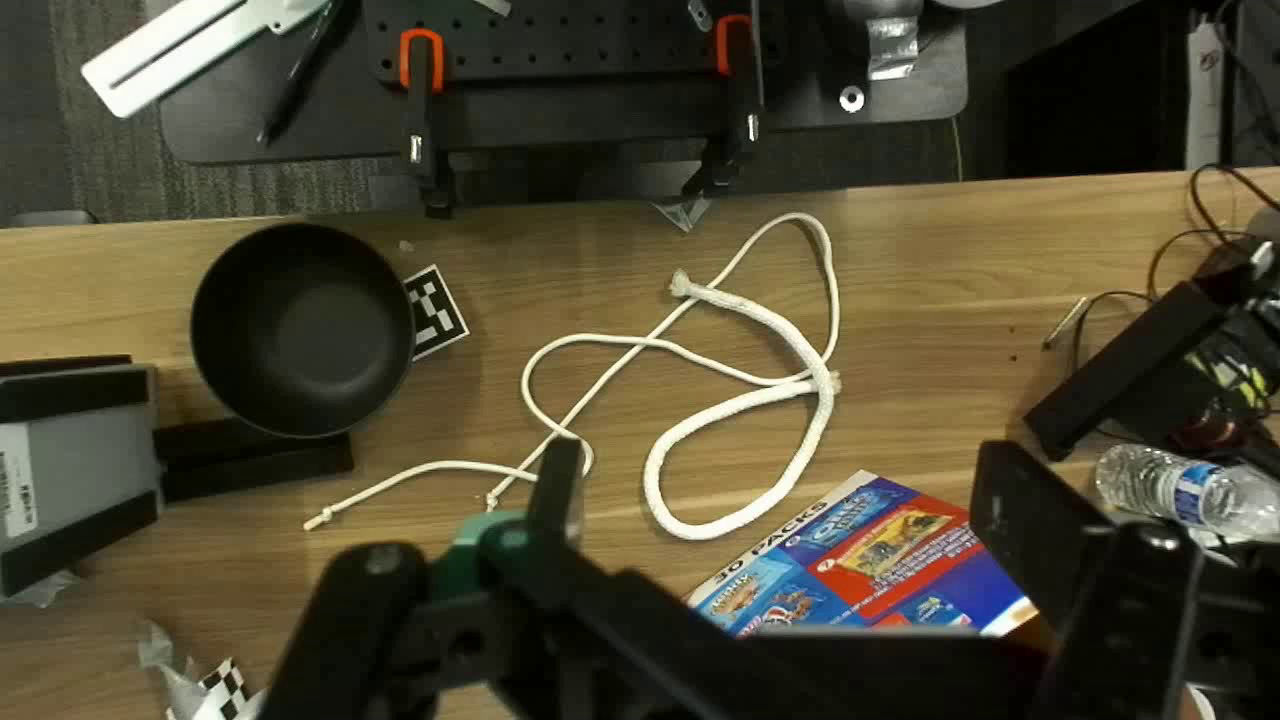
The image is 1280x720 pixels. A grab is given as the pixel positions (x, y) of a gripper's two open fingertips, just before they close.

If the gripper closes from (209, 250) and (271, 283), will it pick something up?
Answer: Yes

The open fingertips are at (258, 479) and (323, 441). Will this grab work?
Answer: No

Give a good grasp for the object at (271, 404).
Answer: [[322, 287], [324, 214]]

